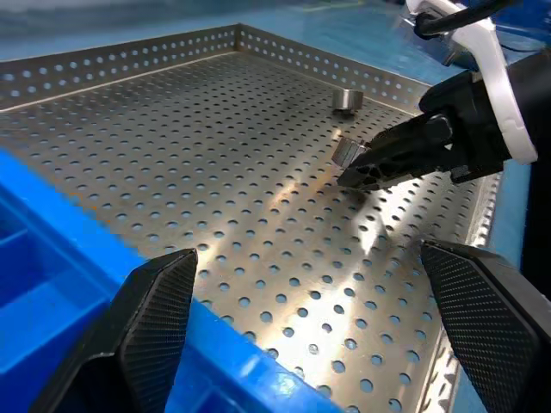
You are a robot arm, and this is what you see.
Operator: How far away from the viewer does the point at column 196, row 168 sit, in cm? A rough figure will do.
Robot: 28cm
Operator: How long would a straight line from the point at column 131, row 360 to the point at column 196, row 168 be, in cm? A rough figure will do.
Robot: 23cm
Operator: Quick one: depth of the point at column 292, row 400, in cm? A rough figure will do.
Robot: 9cm
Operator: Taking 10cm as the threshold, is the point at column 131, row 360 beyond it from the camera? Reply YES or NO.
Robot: NO
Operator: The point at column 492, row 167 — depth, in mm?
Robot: 203mm
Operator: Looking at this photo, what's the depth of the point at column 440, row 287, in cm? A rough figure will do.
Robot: 10cm
